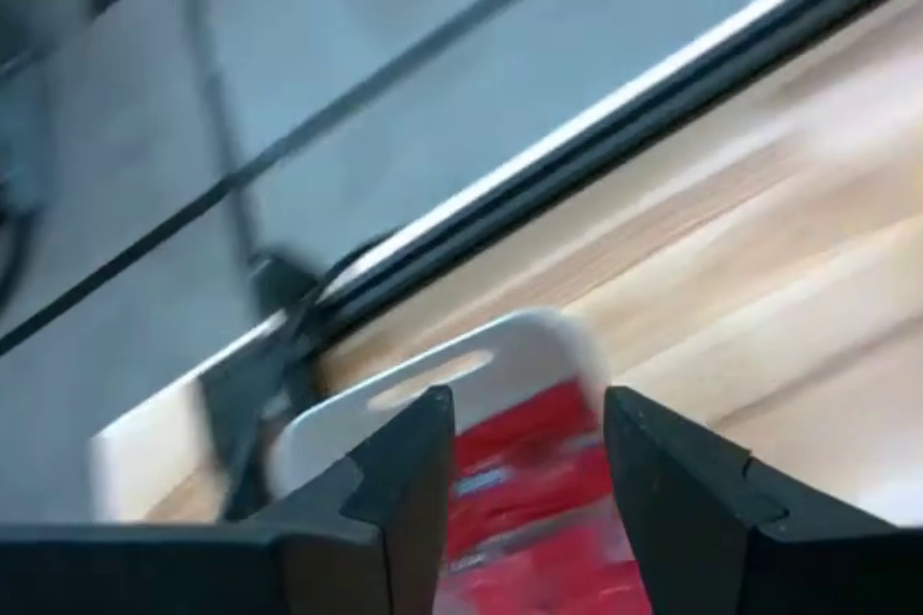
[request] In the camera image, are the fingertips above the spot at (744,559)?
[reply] yes
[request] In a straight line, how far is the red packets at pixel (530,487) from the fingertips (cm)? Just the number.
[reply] 16.2
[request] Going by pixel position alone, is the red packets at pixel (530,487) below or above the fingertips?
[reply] below
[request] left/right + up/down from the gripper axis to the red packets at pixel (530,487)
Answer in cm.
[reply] 1.3 to the right; 11.0 down
